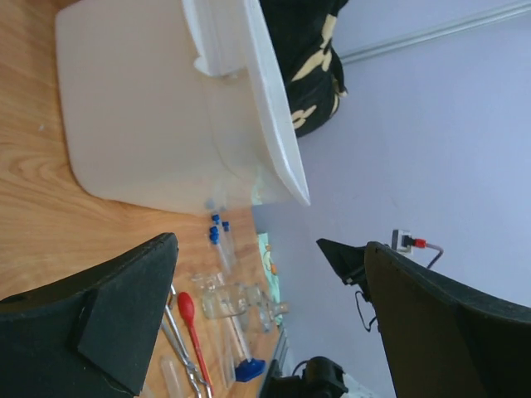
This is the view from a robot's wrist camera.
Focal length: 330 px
If the image centre were the origin and the x-axis pointed left, would the white bin located at [164, 136]'s x value be positive or negative?

Positive

Would a gripper entering from the right border of the photo reach the white bin located at [164, 136] sooner than one entering from the left border?

No

